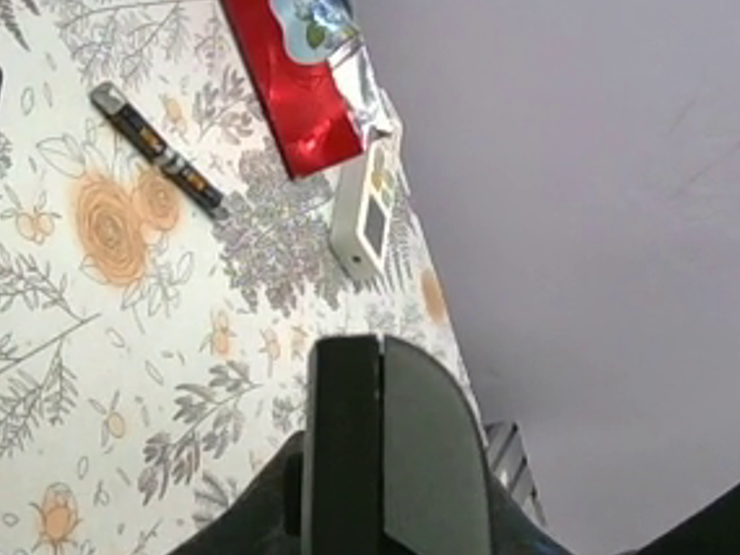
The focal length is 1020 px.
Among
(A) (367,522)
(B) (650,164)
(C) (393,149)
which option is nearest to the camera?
(A) (367,522)

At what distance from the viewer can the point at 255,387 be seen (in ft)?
1.53

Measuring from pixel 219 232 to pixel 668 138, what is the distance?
1.272ft

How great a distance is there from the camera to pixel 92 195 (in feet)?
1.28

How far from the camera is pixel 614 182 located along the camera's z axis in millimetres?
745

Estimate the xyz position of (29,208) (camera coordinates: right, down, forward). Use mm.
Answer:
(-117, -23, 355)

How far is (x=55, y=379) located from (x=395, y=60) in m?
0.49

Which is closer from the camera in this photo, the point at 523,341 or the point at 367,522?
the point at 367,522

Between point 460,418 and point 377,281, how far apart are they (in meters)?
0.57

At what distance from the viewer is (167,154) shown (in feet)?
1.42

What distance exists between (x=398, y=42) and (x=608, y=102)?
16.2 centimetres

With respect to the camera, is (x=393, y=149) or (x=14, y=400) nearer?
(x=14, y=400)

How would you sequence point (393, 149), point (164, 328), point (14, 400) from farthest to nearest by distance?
point (393, 149) → point (164, 328) → point (14, 400)

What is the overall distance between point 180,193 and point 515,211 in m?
0.37

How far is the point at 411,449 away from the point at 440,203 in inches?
28.39

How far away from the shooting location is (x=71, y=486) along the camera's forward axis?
1.108 feet

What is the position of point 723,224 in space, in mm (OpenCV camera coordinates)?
(254, -38, 728)

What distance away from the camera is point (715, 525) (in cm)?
17.9

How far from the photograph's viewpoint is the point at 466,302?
2.616ft

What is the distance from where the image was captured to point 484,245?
78.3 centimetres

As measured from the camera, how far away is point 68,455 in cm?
34.0

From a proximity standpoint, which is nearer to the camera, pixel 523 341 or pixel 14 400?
pixel 14 400

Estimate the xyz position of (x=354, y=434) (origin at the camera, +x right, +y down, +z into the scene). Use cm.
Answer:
(-0.1, 1.1, 6.9)
